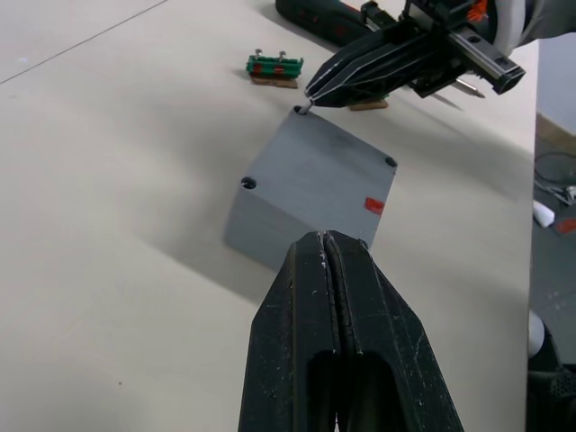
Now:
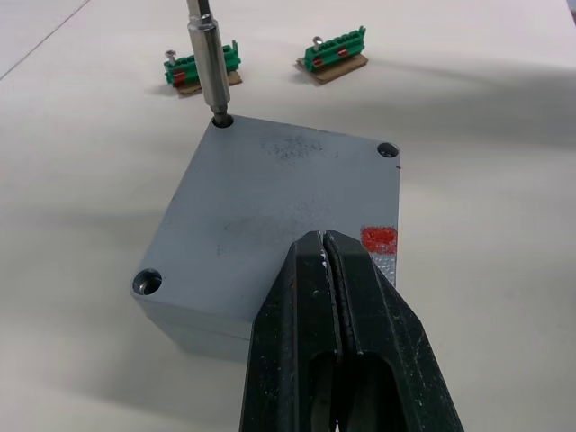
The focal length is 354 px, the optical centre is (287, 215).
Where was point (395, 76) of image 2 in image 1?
[405, 122]
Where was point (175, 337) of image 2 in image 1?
[231, 224]
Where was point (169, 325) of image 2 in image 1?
[239, 210]
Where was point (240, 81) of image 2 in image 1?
[296, 87]
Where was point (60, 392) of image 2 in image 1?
[143, 238]
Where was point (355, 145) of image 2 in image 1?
[374, 148]
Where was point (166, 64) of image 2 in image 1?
[251, 56]
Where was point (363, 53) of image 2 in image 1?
[386, 99]
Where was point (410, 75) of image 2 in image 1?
[416, 125]
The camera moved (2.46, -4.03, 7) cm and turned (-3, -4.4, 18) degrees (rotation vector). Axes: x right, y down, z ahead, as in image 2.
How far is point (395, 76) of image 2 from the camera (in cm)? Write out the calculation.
Same point in image 1: (405, 122)
Lens distortion: small
Corrected for the turn = (405, 122) rotated by (3, 4.4, -18) degrees = (399, 62)
Shift in y = 62 - 76 = -14 px
Pixels from centre = 62 - 215 = -153 px
Depth = (focal length * move down - pixels from centre * move ahead) / shift = (354 * (-4.03) - (-153) * 7) / (-14) = (-1426.62 - (-1071)) / (-14) = -355.62 / (-14) = 25.4 cm
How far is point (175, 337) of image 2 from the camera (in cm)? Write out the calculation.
Same point in image 1: (231, 224)
Lens distortion: small
Corrected for the turn = (231, 224) rotated by (3, 4.4, -18) degrees = (261, 218)
Shift in y = 218 - 337 = -119 px
Pixels from centre = 218 - 215 = 3 px
Depth = (focal length * move down - pixels from centre * move ahead) / shift = (354 * (-4.03) - 3 * 7) / (-119) = (-1426.62 - 21) / (-119) = -1447.62 / (-119) = 12.2 cm
